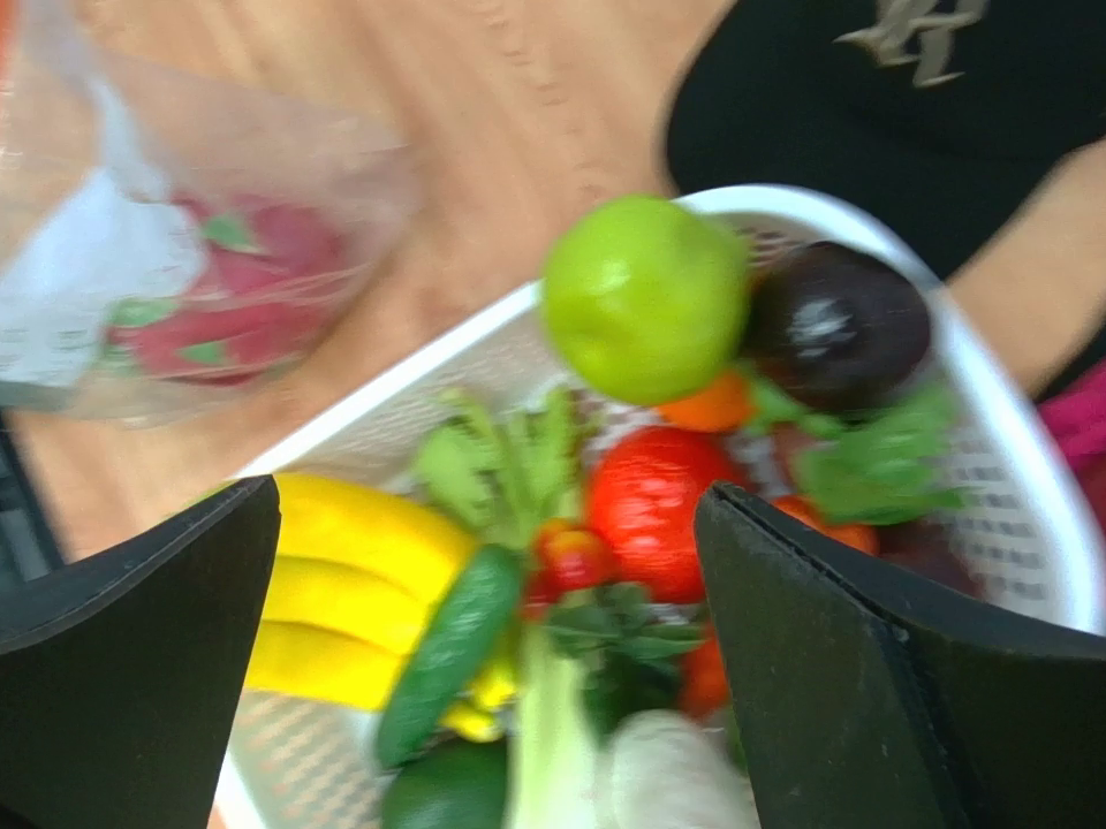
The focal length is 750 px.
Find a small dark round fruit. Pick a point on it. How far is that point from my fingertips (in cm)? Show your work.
Where the fingertips would meet: pixel (480, 497), depth ≈ 14.9 cm
Small dark round fruit: pixel (839, 337), depth ≈ 24.2 cm
Forward = object depth − fingertip depth = 24.2 − 14.9 = 9.3 cm
Right of the fingertips ≈ 11.7 cm
Down from the fingertips ≈ -4.1 cm
Total distance = √(forward² + right² + down²) = √(9.3² + 11.7² + (-4.1)²) = 15.5 cm
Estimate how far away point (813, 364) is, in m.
0.246
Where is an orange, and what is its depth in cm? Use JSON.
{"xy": [716, 410], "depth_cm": 31.0}
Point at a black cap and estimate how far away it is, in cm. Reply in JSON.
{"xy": [904, 105], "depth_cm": 30.9}
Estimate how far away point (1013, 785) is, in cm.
6.1
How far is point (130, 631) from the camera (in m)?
0.092
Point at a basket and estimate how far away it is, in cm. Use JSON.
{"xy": [301, 781], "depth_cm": 34.6}
